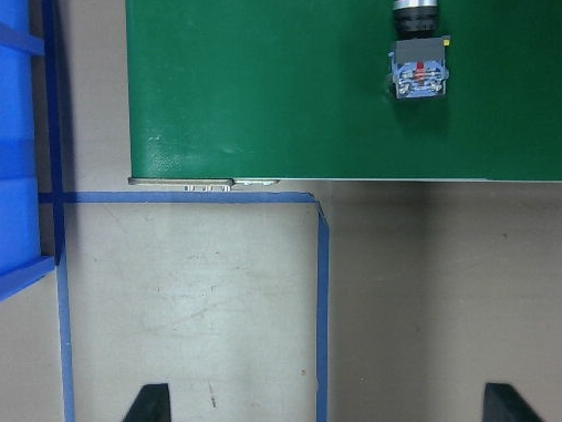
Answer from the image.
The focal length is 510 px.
1. Can you tell how far the spot at pixel (155,240) is from the camera? Tell me briefly.
Estimated at 47.0 cm.
2. I want to know how far the spot at pixel (7,135) is from the camera. Tell me briefly.
Maybe 41.4 cm.
3. For this image, is the spot at pixel (386,273) less than 99 cm away from the camera? (Y/N)
Y
4. What's the depth to the spot at pixel (73,377)? Tell me briefly.
49.3 cm from the camera.
5. What's the depth to the spot at pixel (58,207)? Tell me briefly.
Estimated at 47.1 cm.
6. How long would a straight line from the spot at pixel (58,207) to the spot at pixel (386,273) be? Tell me briefly.
The distance is about 30.5 cm.
7. How far does the camera sit from the spot at pixel (94,157)? Tell me briefly.
46.3 cm or so.
8. Camera distance of the spot at pixel (21,374)? Tell me briefly.
It's 49.5 cm away.
